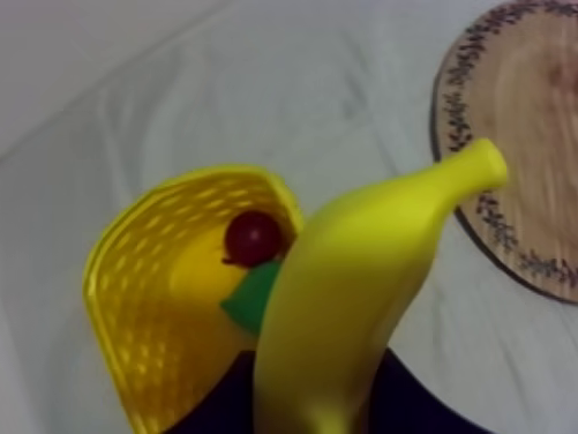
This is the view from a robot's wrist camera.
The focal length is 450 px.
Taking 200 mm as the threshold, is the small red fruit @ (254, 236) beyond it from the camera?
yes
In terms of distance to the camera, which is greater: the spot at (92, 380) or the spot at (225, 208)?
the spot at (92, 380)
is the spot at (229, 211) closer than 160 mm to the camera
no
